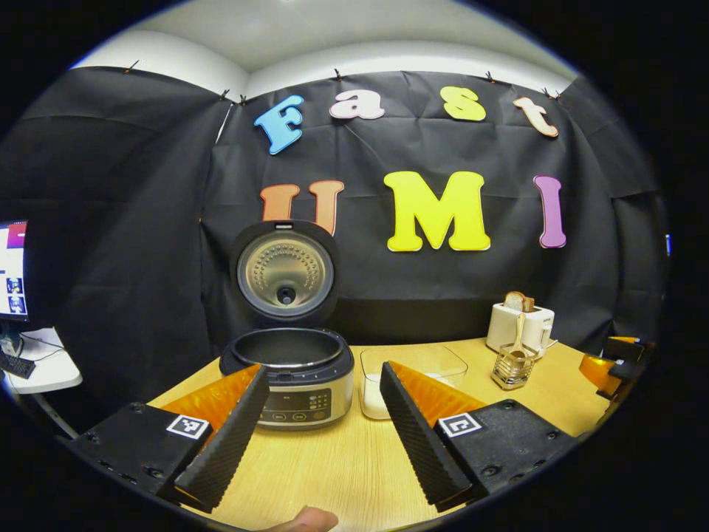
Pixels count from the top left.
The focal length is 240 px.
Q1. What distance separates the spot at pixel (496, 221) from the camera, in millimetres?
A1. 637 millimetres

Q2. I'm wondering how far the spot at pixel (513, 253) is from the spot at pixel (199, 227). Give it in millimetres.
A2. 1153 millimetres

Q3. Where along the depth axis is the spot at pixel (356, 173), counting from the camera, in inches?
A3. 29 inches

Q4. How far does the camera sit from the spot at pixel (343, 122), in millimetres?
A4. 739 millimetres

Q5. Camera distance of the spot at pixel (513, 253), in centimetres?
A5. 63 centimetres

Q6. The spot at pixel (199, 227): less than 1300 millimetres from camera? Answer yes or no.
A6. yes

